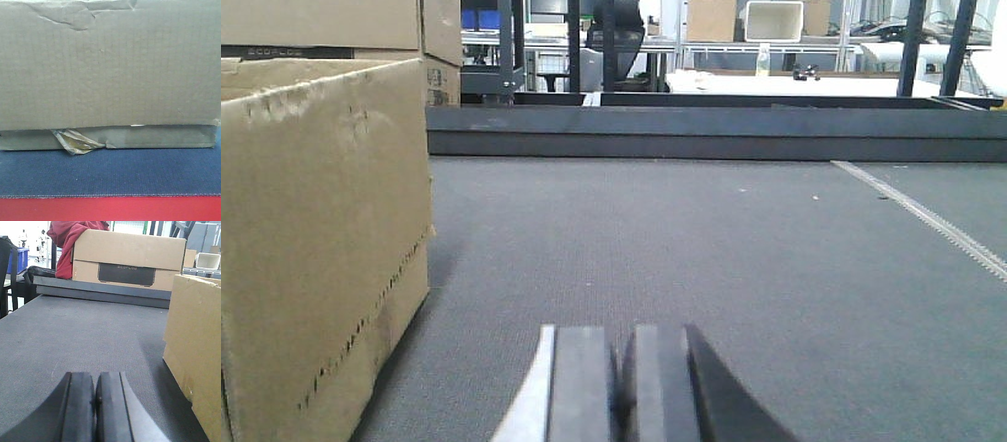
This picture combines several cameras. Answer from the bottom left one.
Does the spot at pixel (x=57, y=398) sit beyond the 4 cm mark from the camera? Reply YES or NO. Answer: YES
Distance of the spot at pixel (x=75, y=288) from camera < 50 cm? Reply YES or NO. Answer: NO
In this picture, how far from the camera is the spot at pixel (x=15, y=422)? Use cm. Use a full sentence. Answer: As far as I can tell, the spot at pixel (x=15, y=422) is 29.7 cm from the camera.
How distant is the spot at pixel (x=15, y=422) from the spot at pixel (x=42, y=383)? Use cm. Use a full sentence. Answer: The spot at pixel (x=15, y=422) lies at a distance from the spot at pixel (x=42, y=383) of about 9.0 cm.
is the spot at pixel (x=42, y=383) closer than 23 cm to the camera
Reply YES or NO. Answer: NO
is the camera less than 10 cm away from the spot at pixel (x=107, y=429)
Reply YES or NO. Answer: YES
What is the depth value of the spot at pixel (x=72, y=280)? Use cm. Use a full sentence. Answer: Measured from the camera, the spot at pixel (x=72, y=280) is 92.8 cm away.
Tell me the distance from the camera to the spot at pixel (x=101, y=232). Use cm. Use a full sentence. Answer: From the lens, the spot at pixel (x=101, y=232) is about 89.0 cm away.
